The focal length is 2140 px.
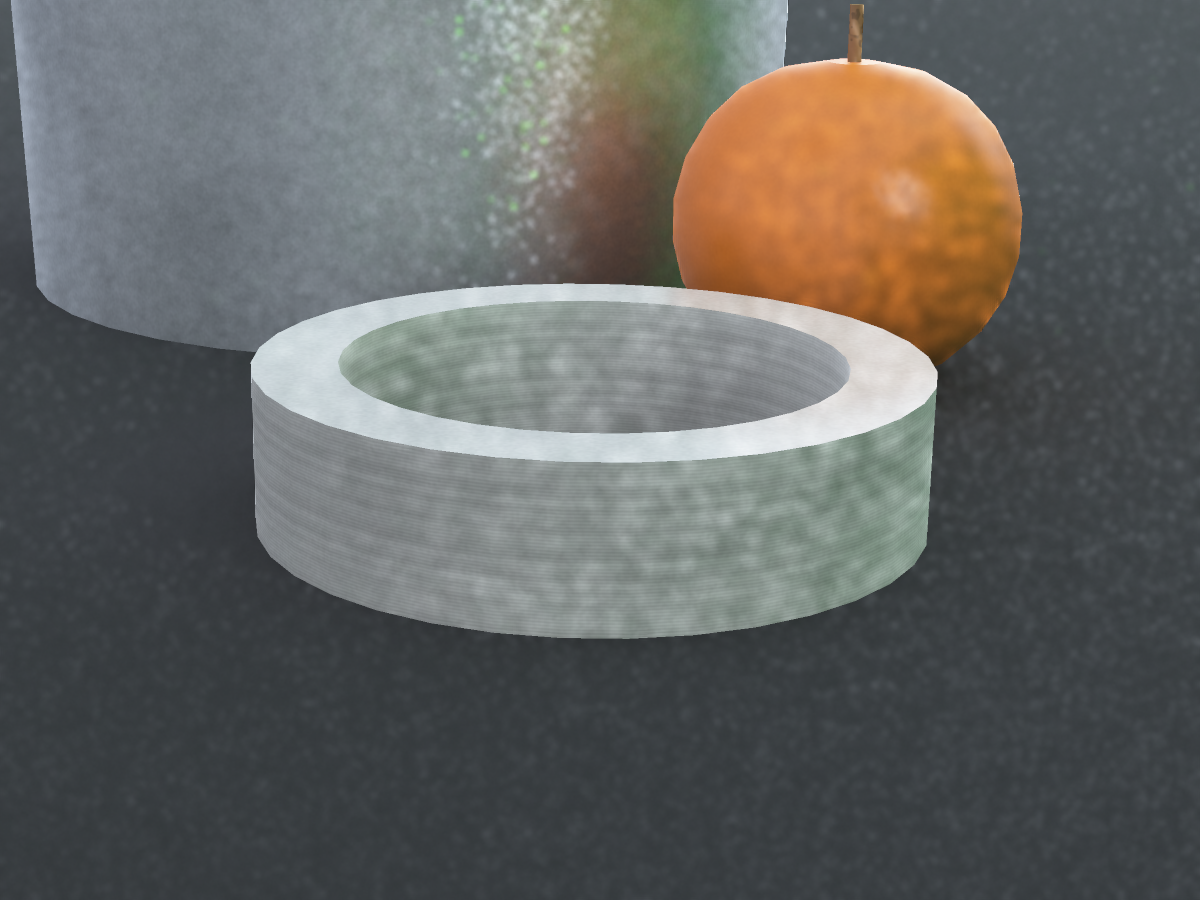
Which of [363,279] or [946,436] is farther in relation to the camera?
[363,279]

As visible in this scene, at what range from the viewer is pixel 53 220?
17.32 inches

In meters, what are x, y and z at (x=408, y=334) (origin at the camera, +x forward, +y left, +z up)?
(0.342, 0.031, 0.018)

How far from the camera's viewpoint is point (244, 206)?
15.96 inches

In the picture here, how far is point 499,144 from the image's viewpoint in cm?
40.1

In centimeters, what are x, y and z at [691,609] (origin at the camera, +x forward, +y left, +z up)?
(27.9, -1.2, -2.1)

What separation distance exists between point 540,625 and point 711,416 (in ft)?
0.284

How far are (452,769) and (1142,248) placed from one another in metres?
0.330

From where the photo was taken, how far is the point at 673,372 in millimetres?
357

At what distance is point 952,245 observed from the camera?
14.50 inches

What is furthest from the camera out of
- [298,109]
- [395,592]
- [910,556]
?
[298,109]

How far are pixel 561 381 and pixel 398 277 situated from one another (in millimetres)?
60

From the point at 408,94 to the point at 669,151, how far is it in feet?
0.183

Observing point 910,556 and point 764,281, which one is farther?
point 764,281

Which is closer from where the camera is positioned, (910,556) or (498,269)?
(910,556)

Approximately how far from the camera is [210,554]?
306mm

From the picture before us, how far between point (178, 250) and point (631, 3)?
0.325 feet

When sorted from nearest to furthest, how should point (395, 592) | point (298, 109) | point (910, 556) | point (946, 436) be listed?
point (395, 592)
point (910, 556)
point (946, 436)
point (298, 109)

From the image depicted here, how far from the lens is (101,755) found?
24.3 cm

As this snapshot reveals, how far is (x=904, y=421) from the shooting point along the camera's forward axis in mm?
294

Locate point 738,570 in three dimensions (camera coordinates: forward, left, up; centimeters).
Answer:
(28.0, -1.8, -1.6)

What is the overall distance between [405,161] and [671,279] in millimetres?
63

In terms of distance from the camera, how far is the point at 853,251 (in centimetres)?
36.5
